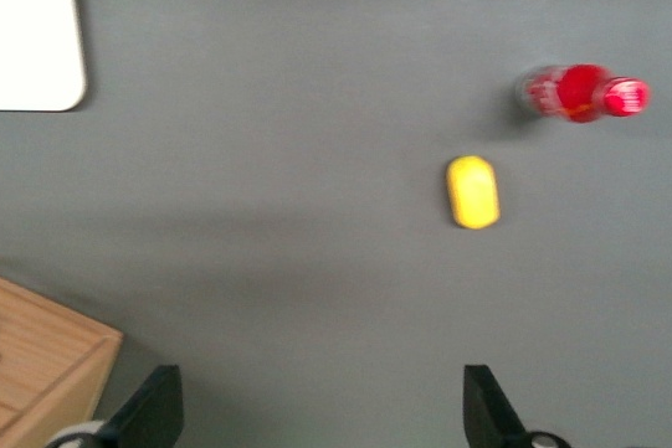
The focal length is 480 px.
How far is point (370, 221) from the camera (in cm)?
55.9
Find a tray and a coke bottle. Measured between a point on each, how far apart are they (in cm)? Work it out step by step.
Tray: pixel (11, 17), depth ≈ 51.2 cm
Coke bottle: pixel (581, 93), depth ≈ 37.8 cm
Gap in the image plane ≈ 56.1 cm
Depth gap = 51.2 - 37.8 = 13.4 cm
Straight-line distance = sqrt(gap in the image plane^2 + depth gap^2) = sqrt(56.1^2 + 13.4^2) = 57.7 cm
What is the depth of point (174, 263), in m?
0.583
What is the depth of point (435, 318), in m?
0.590
